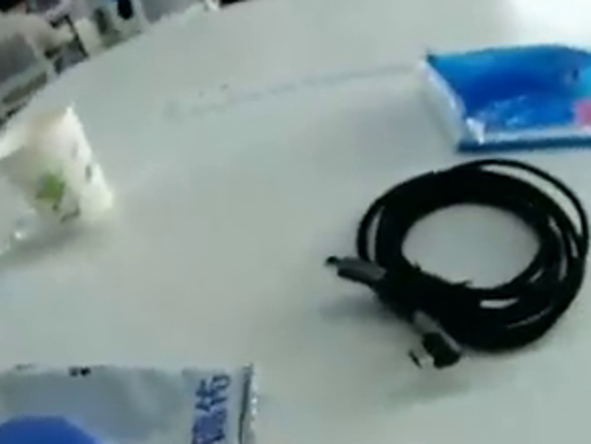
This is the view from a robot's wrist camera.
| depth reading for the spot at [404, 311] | 16cm. |
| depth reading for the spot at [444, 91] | 24cm. |
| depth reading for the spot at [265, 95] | 37cm. |
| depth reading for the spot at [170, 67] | 55cm. |
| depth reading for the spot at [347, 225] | 21cm. |
